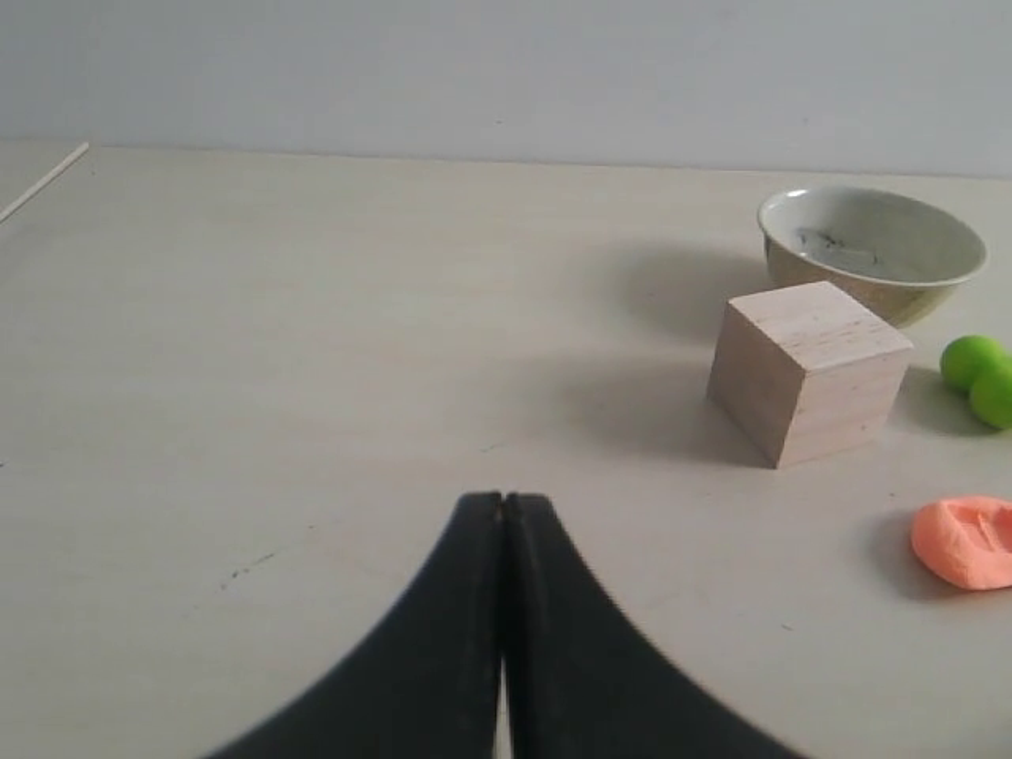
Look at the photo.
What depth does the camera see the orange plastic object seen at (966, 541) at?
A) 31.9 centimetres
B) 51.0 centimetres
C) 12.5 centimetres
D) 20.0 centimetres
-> A)
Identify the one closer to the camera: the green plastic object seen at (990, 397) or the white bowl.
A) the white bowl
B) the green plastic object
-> B)
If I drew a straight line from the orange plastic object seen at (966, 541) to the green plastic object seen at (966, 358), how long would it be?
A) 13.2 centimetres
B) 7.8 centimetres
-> A)
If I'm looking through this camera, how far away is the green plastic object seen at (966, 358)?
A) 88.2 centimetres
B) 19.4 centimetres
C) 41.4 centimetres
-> C)
